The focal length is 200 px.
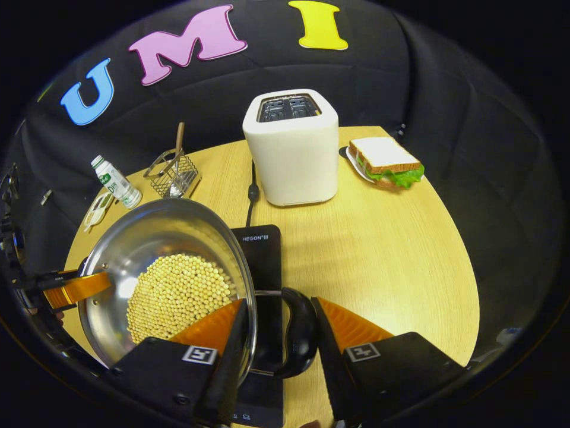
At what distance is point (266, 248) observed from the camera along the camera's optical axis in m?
0.228

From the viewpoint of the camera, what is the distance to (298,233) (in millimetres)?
286

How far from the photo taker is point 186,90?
443 mm

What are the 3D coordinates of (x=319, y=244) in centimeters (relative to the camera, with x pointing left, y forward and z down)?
(-5.0, 26.8, 4.9)

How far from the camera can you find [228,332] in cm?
8.6

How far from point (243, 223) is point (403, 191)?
29.4 cm

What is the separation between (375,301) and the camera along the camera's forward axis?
19.9 centimetres

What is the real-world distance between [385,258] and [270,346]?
7.62 inches

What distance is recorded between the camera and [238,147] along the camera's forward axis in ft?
1.666

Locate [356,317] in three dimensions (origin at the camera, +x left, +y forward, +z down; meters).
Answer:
(-0.046, 0.099, 0.074)

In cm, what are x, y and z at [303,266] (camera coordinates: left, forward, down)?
(-2.6, 25.0, 8.0)

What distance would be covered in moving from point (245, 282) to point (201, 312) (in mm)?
98

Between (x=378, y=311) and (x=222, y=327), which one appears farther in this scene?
(x=378, y=311)

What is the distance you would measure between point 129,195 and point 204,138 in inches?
14.31

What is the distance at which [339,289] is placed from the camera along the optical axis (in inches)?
8.66

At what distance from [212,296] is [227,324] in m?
0.092

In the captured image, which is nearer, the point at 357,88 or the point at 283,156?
the point at 283,156

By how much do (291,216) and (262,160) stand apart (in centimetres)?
11.7

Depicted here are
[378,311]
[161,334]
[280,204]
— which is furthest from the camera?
[280,204]

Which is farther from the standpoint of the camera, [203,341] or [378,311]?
[378,311]

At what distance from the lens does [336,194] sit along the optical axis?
323mm

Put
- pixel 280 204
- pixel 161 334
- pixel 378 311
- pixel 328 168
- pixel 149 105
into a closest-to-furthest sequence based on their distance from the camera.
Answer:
pixel 161 334 → pixel 378 311 → pixel 328 168 → pixel 280 204 → pixel 149 105

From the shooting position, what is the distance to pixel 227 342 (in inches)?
2.94
